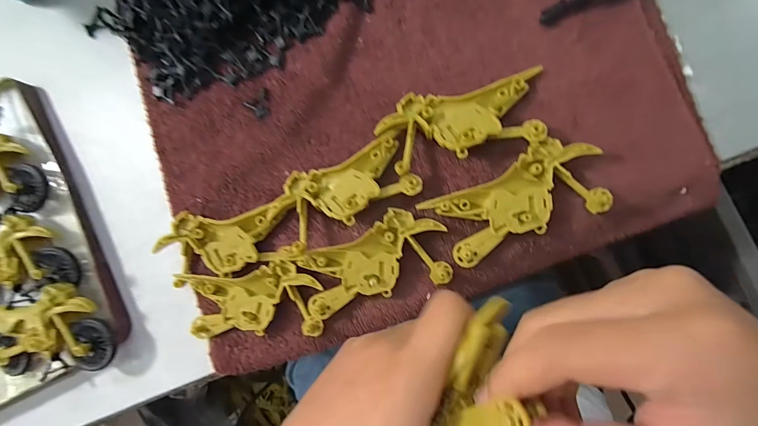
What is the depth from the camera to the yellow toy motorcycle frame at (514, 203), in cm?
21.7
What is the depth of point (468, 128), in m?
0.21
